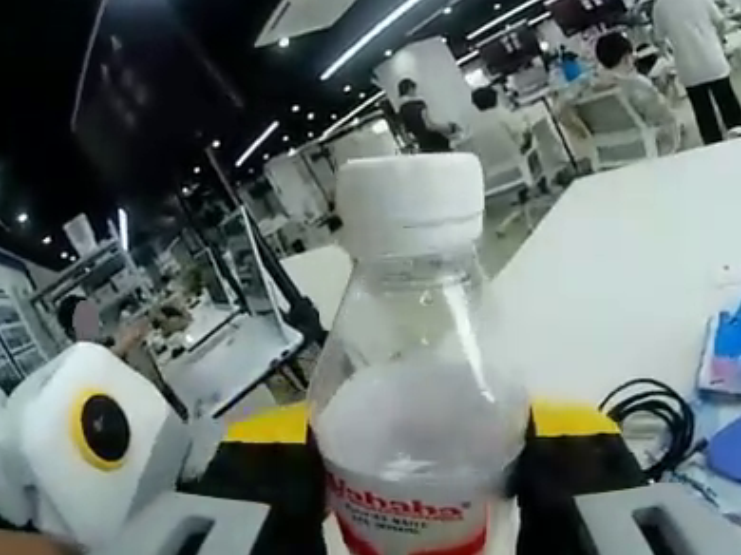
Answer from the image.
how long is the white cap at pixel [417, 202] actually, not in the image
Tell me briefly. Judging from the image, the white cap at pixel [417, 202] is about 30 mm long.
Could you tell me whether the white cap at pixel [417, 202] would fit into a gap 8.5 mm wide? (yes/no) No
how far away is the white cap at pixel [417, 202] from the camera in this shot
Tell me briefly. In camera coordinates, the white cap at pixel [417, 202] has a depth of 78 mm.
